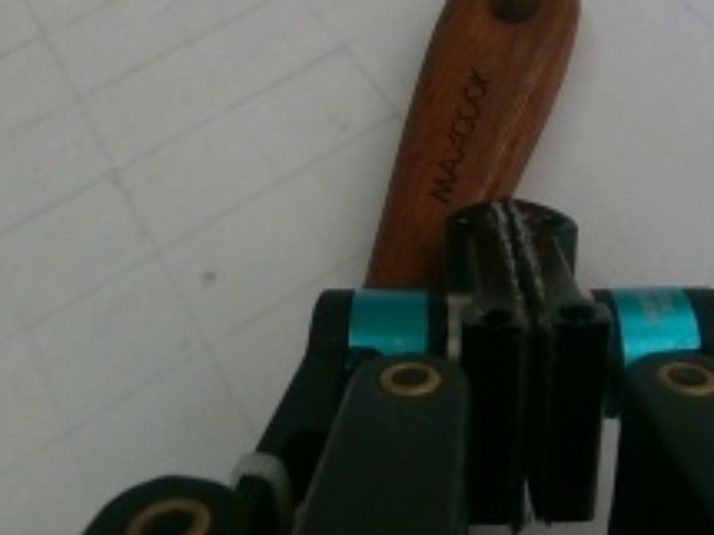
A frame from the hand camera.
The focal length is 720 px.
The 3D distance between the point at [622, 320] and the point at [655, 91] comes to 6.0 centimeters.
For the point at [682, 4] versus the point at [622, 320], closer to the camera is the point at [622, 320].
The distance between the lens and the point at [539, 347] is 7.2 centimeters.
From the viewpoint of this photo, the point at [227, 337] is 11.4 centimeters away.
